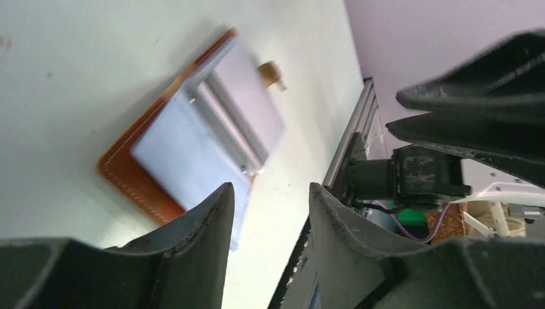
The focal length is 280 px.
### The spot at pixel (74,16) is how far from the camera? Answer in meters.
0.132 m.

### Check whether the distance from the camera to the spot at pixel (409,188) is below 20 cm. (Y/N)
N.

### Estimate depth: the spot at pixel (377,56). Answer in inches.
24.2 in.

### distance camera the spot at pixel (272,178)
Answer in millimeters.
269 mm.

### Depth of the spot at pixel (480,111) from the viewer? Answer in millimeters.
128 mm.

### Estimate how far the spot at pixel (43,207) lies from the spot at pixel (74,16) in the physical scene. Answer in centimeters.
9.1 cm.

